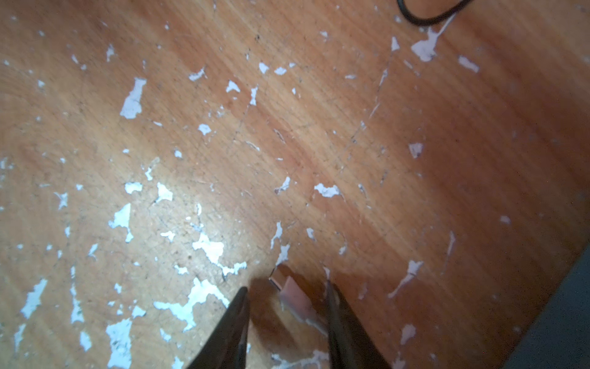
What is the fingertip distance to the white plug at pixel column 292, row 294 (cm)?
0.4

